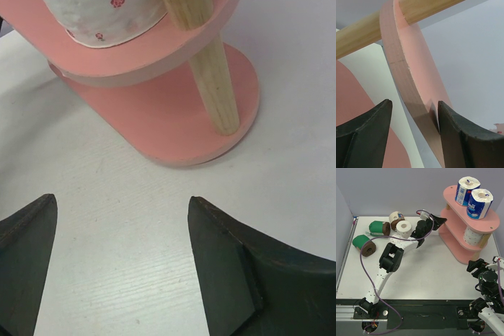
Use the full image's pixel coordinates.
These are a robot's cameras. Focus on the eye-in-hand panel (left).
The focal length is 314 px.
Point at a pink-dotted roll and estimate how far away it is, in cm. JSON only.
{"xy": [102, 8], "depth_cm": 20.7}
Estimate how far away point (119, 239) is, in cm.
38.6
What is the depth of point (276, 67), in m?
0.391
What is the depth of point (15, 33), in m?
0.662
